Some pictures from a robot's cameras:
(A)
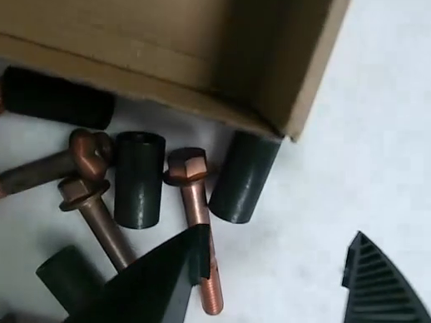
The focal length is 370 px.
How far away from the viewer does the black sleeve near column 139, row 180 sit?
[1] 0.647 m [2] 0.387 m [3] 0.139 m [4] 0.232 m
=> [3]
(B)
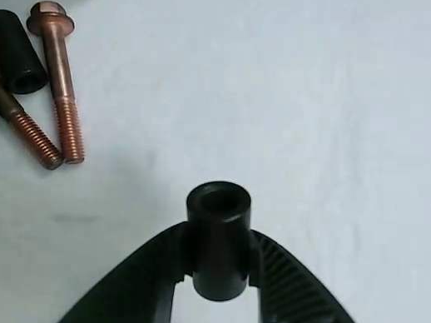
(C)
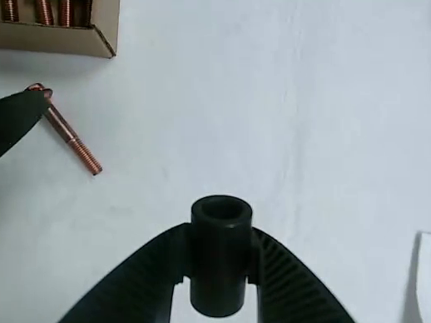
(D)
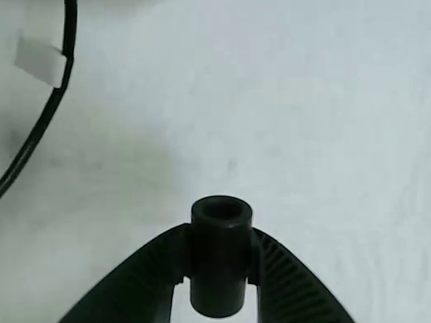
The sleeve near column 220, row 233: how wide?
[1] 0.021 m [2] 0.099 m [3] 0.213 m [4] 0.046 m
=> [1]
